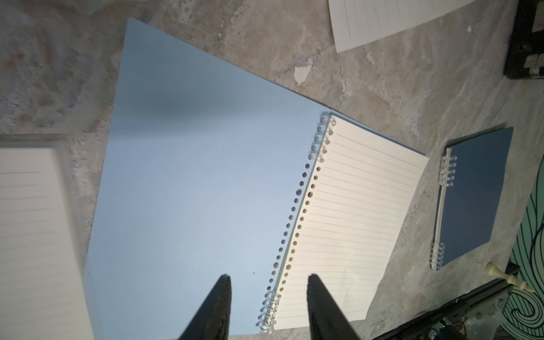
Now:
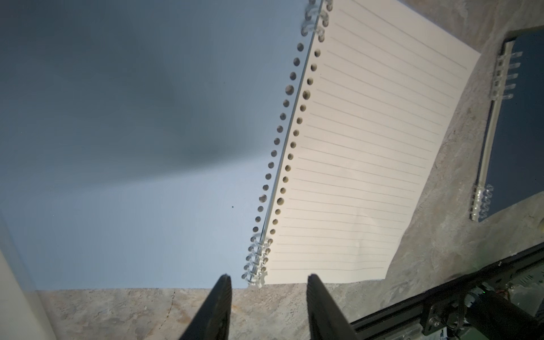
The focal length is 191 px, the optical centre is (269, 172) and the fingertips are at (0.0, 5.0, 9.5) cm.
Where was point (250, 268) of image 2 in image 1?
[262, 317]
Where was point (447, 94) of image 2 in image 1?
[408, 184]
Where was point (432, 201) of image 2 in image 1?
[400, 256]
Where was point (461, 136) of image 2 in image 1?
[419, 209]
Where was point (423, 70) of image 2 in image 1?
[390, 170]
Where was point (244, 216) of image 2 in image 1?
[261, 279]
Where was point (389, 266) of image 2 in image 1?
[368, 308]
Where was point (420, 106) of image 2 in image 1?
[388, 193]
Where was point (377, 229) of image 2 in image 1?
[359, 281]
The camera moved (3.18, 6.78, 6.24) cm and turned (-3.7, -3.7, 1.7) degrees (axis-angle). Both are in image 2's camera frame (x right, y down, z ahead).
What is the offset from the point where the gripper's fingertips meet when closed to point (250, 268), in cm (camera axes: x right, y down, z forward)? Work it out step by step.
In image 1: (262, 317)
Lens distortion: small, but non-square pixels can throw off triangulation
Estimated depth ≈ 19.1 cm
Right of the camera ≈ -1.9 cm
Down from the camera ≈ 9.0 cm
From the fingertips = (right, down, depth) - fingertips = (-1.9, 9.0, 19.1) - (0.0, 5.0, 9.5) = (-1.9, 4.0, 9.6) cm
Would closing now pinch that exact spot? no
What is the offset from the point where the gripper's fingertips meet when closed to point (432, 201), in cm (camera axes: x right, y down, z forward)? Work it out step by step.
In image 1: (400, 256)
Lens distortion: small, but non-square pixels can throw off triangulation
Estimated depth ≈ 23.7 cm
Right of the camera ≈ 20.4 cm
Down from the camera ≈ 3.4 cm
From the fingertips = (right, down, depth) - fingertips = (20.4, 3.4, 23.7) - (0.0, 5.0, 9.5) = (20.4, -1.6, 14.2) cm
Would closing now pinch that exact spot? no
